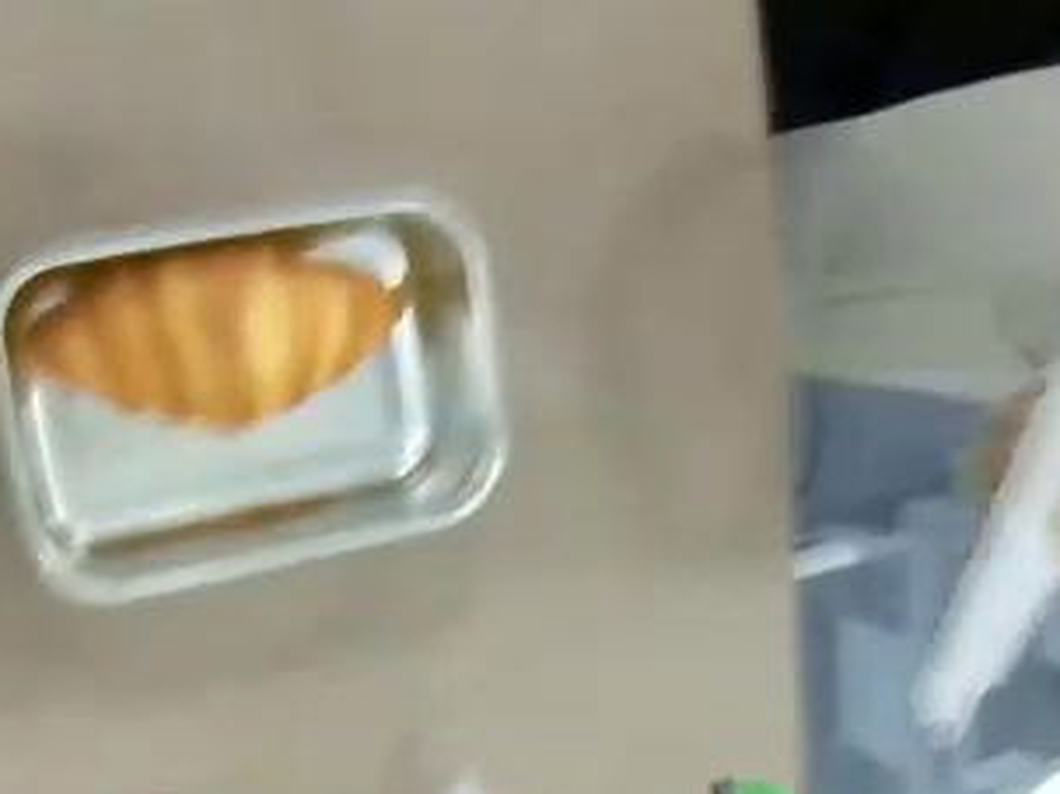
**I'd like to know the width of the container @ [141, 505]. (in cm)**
14.2

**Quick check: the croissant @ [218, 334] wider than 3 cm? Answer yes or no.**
Yes.

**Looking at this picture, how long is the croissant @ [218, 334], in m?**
0.141

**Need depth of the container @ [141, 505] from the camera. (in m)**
0.494

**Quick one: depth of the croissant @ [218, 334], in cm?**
45.8

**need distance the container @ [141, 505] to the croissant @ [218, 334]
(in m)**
0.081

